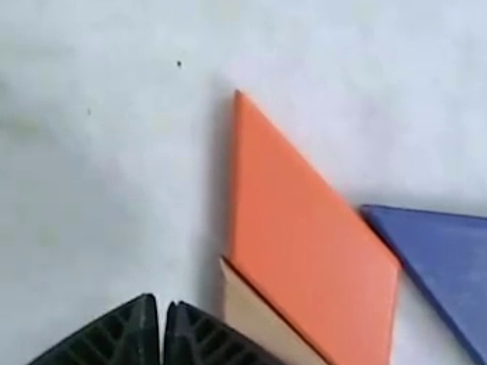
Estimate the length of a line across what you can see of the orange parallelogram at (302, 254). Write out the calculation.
True size ≈ 2.6 cm
Endpoints: (260, 295), (352, 208)
Size in the image = sqrt((352 - 260)^2 + (295 - 208)^2) = 127 px
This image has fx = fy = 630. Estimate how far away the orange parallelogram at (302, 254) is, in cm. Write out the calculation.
Distance = focal length * true size / size in the image = 630 * 2.6 / 127 = 12.9 cm
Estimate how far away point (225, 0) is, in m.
0.12
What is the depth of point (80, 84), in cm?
12.8
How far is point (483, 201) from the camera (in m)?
0.13
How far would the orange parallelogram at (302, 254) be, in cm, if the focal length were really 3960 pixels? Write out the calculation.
Distance = focal length * true size / size in the image = 3960 * 2.6 / 127 = 81.1 cm
